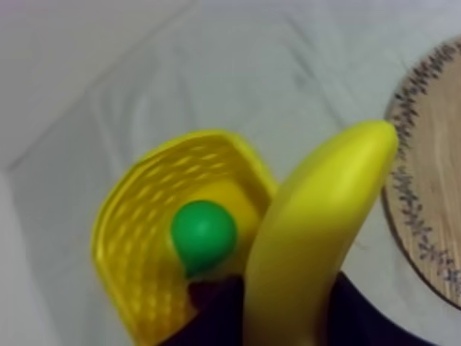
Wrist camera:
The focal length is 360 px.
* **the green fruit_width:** 2.5 in
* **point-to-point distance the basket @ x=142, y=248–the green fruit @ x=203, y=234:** 2.7 in
